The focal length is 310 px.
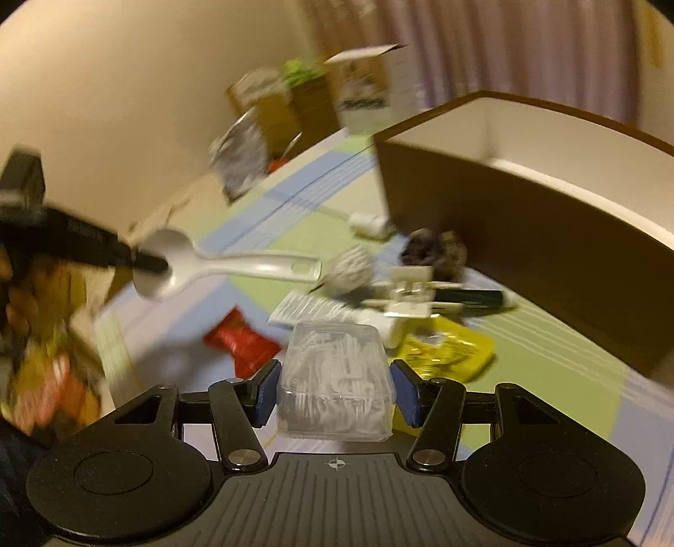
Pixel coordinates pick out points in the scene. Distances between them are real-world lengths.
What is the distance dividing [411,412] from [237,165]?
4.222ft

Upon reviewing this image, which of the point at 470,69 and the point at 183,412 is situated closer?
the point at 183,412

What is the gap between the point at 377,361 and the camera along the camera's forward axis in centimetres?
12.9

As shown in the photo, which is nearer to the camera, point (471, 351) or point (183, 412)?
point (183, 412)

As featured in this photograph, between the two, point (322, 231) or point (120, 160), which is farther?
point (120, 160)

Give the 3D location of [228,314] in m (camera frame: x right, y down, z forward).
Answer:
(-0.110, 0.024, 0.304)

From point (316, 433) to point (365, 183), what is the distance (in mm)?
422

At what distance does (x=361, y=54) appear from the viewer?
18.23 inches

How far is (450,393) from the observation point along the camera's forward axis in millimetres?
85

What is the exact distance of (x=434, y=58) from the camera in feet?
3.747

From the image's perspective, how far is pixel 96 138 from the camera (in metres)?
1.143

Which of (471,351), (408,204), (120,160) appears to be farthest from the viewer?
(120,160)

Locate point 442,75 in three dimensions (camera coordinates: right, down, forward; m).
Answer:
(0.503, -1.032, 1.187)

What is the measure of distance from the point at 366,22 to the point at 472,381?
1.802 m

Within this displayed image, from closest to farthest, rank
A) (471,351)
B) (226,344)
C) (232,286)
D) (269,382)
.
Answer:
(269,382), (471,351), (226,344), (232,286)

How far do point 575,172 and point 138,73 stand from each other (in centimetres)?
186.5

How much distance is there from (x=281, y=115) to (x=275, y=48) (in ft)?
2.891

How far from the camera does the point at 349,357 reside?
13.1 centimetres

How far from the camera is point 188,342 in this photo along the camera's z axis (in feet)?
1.077

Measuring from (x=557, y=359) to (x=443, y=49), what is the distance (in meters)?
1.494

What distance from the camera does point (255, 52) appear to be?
1442mm

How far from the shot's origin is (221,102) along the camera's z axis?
149.8 cm

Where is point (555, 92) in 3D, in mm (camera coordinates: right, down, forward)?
(958, -872, 923)
